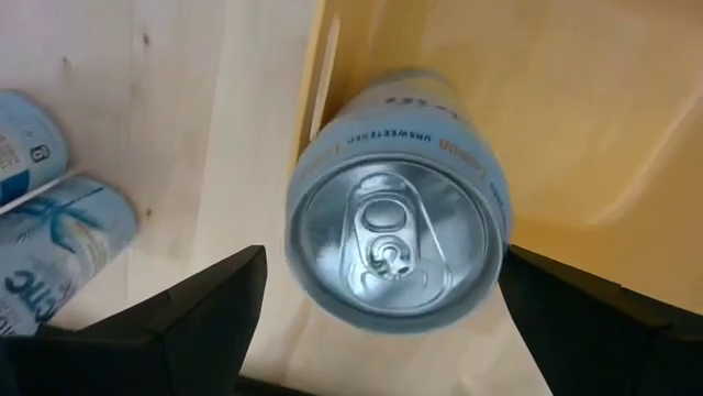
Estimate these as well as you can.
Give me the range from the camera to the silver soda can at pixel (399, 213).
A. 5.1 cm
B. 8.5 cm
B.
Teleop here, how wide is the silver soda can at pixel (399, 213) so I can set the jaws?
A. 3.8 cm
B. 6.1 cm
B.
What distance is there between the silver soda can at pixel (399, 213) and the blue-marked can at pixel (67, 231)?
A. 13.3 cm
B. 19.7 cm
B.
